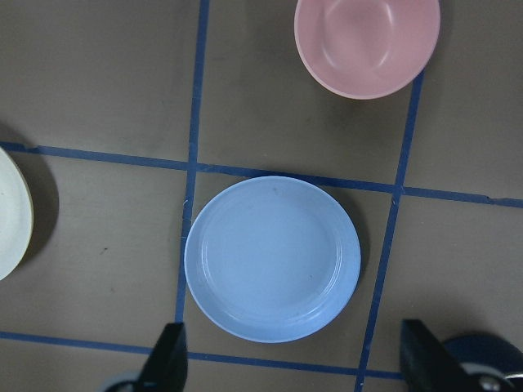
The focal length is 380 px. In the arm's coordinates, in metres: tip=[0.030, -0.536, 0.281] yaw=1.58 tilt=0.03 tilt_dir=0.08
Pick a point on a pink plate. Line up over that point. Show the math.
Pink plate: pixel (364, 48)
Where the gripper would land: (273, 212)
Offset right in the image: about 0.098 m
Offset up in the image: about 0.176 m
Image right, in the arm's axes = (cos(yaw), sin(yaw)) = (cos(1.58), sin(1.58)) = (-0.009, 1.000)
Image up, in the arm's axes = (-sin(yaw), cos(yaw)) = (-1.000, -0.009)
Move = offset right * image right + offset up * image up = 0.098 * (-0.009, 1.000) + 0.176 * (-1.000, -0.009) = (-0.177, 0.096) m
Goal = tip + move = (0.030, -0.536) + (-0.177, 0.096) = (-0.147, -0.440) m
Length of the move = sqrt((-0.177)^2 + 0.096^2) = 0.201 m
Lined up before moving (within 0.02 m)? 0.201 >= 0.02, so no
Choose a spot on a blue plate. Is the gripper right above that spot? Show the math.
Blue plate: pixel (273, 256)
Where the gripper would land: (273, 212)
Offset right in the image: about -0.002 m
Offset up in the image: about -0.055 m
Image right, in the arm's axes = (cos(yaw), sin(yaw)) = (cos(1.58), sin(1.58)) = (-0.009, 1.000)
Image up, in the arm's axes = (-sin(yaw), cos(yaw)) = (-1.000, -0.009)
Move = offset right * image right + offset up * image up = -0.002 * (-0.009, 1.000) + (-0.055) * (-1.000, -0.009) = (0.055, -0.002) m
Goal = tip + move = (0.030, -0.536) + (0.055, -0.002) = (0.085, -0.538) m
Length of the move = sqrt(0.055^2 + (-0.002)^2) = 0.055 m
Lined up (within 0.02 m)? 0.055 >= 0.02, so no
